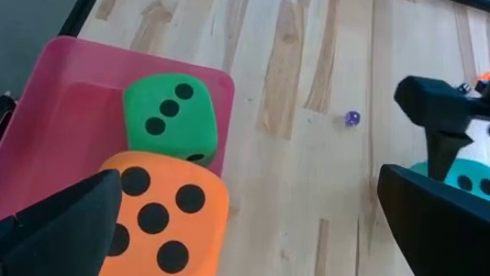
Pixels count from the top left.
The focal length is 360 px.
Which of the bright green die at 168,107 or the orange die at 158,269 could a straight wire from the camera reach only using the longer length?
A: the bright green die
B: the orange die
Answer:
A
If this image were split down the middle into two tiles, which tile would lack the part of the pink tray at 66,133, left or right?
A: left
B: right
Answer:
B
